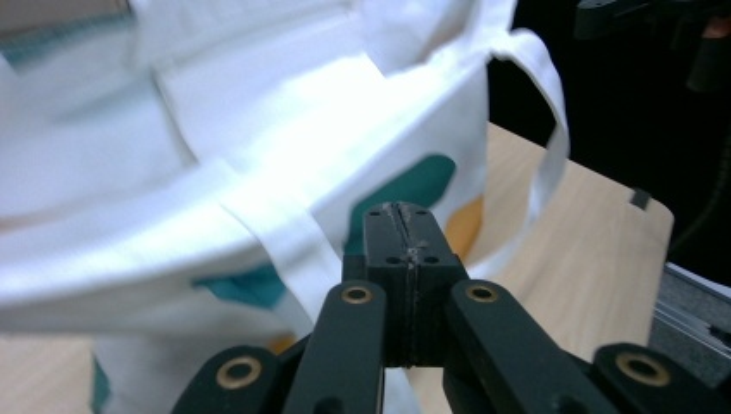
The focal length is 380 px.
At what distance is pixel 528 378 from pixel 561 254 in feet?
1.36

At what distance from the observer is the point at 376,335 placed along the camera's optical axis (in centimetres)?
6.0

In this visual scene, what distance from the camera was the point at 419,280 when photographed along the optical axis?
78 millimetres

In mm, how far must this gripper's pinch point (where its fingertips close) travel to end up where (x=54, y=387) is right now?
295

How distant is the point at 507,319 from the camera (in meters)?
0.06

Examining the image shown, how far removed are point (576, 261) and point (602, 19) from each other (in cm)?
25.2

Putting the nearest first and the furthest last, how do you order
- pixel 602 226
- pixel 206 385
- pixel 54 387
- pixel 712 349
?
pixel 206 385 → pixel 54 387 → pixel 602 226 → pixel 712 349

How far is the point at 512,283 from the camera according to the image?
375mm

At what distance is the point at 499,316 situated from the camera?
2.52 inches

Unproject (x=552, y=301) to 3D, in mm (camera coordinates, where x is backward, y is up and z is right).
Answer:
(-368, -92, 184)

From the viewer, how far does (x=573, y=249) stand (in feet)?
1.39

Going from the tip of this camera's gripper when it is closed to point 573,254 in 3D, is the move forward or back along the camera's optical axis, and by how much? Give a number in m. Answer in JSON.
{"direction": "forward", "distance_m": 0.303}

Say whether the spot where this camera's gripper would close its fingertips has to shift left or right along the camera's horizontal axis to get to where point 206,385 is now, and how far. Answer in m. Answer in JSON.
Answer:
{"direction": "left", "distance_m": 0.033}

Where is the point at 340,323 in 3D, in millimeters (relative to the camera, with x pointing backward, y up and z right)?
(-63, -20, -4)

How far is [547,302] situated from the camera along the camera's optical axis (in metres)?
0.36

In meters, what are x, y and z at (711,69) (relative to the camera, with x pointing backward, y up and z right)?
(-0.296, 0.109, 0.274)

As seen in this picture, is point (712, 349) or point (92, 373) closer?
point (92, 373)

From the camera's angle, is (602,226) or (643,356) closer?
(643,356)

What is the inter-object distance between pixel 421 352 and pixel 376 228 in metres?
0.03

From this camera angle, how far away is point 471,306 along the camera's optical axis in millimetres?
67

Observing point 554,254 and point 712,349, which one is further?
point 712,349

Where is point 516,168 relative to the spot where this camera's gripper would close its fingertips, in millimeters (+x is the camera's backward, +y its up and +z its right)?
(-409, 62, 201)

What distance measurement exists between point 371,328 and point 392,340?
21 mm

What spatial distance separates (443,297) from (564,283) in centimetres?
36.5

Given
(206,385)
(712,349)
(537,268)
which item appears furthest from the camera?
(712,349)

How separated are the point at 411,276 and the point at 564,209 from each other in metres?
0.46

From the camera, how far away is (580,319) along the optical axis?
0.36 meters
